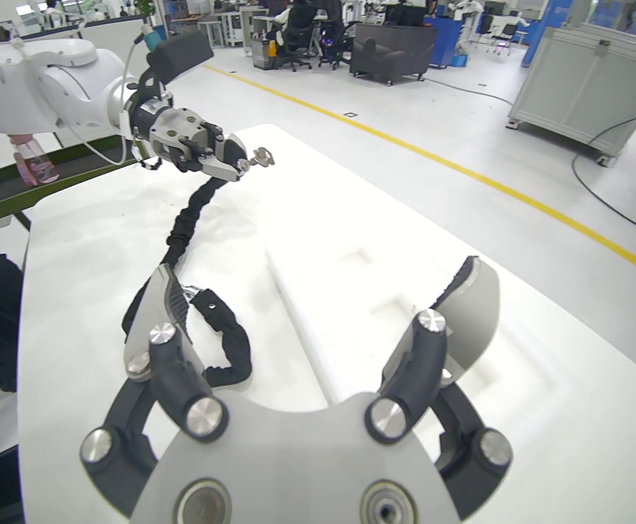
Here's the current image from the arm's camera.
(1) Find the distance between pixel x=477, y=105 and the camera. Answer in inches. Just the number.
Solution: 107.7
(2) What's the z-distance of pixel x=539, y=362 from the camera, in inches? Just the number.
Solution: 9.2
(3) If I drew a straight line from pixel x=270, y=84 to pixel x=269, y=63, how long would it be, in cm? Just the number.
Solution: 114.0
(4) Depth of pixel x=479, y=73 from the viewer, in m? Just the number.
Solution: 3.834
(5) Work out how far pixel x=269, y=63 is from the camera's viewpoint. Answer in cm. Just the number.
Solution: 398.4
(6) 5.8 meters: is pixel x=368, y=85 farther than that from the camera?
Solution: No.
